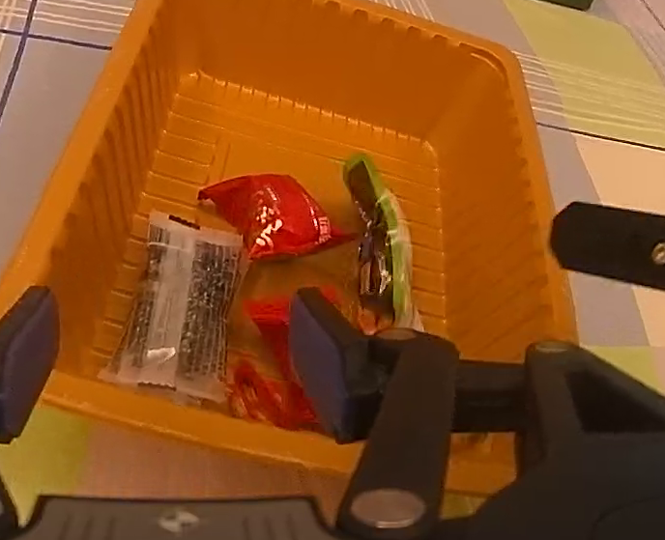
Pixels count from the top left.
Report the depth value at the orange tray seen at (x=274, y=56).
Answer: Around 15.4 inches.
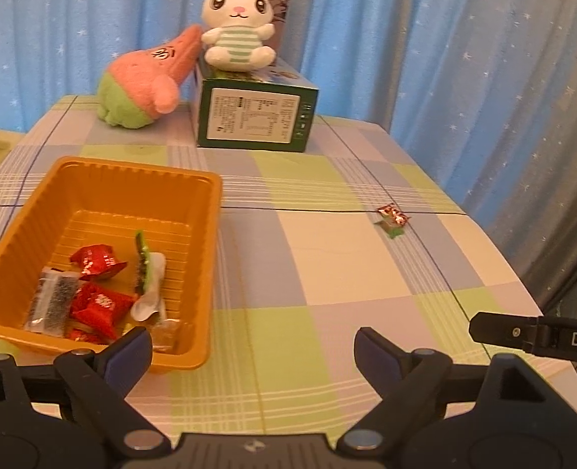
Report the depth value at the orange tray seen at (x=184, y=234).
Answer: Around 17.6 inches.
